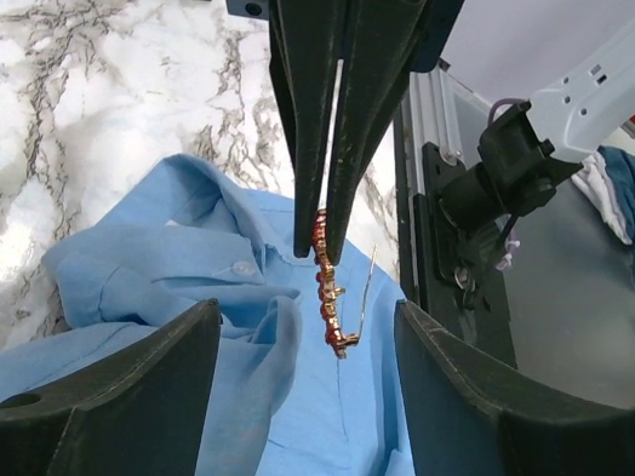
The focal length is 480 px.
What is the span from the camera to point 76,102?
0.333 meters

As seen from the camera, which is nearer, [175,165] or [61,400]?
[61,400]

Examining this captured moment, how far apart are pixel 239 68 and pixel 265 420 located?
1.243 feet

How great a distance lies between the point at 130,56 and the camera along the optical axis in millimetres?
382

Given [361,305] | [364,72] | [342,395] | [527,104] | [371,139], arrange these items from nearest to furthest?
[364,72]
[371,139]
[342,395]
[361,305]
[527,104]

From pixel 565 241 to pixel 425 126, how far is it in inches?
11.41

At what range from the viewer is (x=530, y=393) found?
76 millimetres

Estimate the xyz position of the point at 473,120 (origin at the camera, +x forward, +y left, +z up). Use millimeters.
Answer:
(720, -237, 178)

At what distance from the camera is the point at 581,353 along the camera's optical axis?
0.578 metres

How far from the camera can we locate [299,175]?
0.443ft

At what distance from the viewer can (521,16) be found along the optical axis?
676mm

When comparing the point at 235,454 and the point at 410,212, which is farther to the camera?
the point at 410,212

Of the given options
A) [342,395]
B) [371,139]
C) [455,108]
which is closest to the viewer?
[371,139]

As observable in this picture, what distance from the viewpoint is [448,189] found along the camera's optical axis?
1.724 feet

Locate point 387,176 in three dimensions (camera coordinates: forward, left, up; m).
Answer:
(0.517, -0.076, 0.067)

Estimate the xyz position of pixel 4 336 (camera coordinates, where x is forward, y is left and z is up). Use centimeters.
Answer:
(24.1, 16.0, -5.0)

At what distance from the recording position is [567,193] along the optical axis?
2.647ft

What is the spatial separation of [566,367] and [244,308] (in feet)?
1.547

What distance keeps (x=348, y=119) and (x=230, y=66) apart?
0.358 m

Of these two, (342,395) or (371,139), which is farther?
(342,395)

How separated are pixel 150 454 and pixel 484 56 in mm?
771

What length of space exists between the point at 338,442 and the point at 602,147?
771 mm

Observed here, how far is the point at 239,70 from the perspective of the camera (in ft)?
1.488
